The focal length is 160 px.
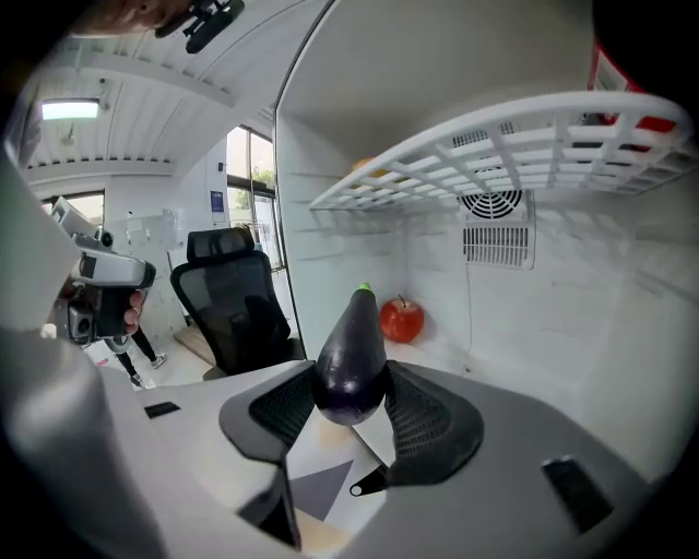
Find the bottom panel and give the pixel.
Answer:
(443, 347)

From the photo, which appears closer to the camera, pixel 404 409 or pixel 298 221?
pixel 404 409

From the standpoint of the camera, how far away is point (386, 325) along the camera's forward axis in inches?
11.08

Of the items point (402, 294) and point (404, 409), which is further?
point (402, 294)

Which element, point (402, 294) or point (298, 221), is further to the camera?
point (402, 294)

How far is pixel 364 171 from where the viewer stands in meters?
0.112

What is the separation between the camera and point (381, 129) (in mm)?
227

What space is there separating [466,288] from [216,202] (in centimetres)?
407.9

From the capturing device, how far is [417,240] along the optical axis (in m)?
0.272

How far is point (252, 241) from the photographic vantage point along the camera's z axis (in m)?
0.823

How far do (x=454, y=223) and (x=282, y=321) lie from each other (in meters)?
0.950

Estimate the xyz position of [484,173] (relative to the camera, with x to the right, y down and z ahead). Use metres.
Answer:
(0.117, -0.094, 0.106)

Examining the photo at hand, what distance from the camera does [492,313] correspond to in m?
0.187

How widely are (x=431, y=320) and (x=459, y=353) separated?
0.242 ft

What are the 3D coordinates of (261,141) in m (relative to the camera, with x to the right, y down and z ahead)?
(-2.563, -4.006, 3.587)

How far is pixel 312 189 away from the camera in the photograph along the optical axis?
21.2 cm

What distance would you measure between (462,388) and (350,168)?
0.290 m

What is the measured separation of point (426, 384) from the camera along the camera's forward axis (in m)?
0.069
